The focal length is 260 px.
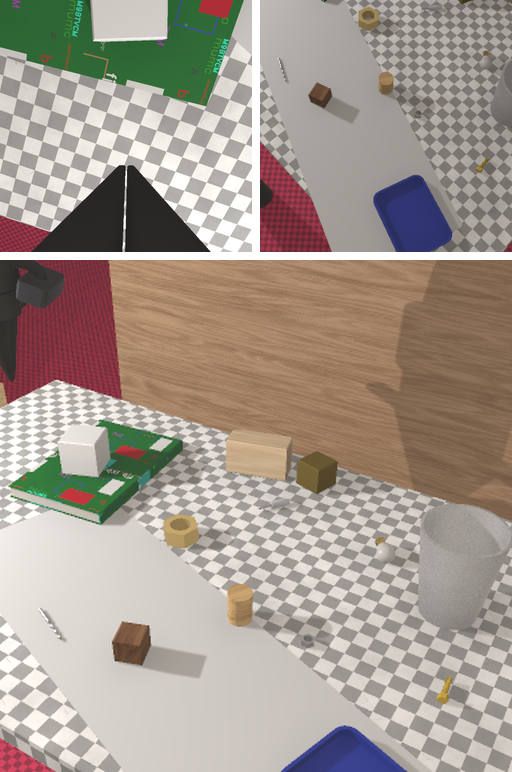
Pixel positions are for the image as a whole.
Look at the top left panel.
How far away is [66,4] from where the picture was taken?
0.212 metres

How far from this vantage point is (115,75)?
227mm

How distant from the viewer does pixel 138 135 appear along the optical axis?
0.858 feet

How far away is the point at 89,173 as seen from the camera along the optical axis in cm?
27.7

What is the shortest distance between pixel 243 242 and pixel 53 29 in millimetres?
299

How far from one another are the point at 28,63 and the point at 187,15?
0.150m

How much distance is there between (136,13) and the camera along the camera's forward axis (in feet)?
0.544

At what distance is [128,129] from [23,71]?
11.6 cm

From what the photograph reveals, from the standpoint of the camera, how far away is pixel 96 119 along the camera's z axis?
0.259 metres

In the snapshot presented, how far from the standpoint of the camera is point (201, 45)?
0.216 metres

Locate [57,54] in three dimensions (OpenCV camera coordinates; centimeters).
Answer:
(-6.0, -6.2, 22.4)

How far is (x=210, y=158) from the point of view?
0.265 meters

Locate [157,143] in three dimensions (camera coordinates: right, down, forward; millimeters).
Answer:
(32, 18, 263)

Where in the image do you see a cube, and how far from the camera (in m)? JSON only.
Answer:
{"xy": [129, 20], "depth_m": 0.167}
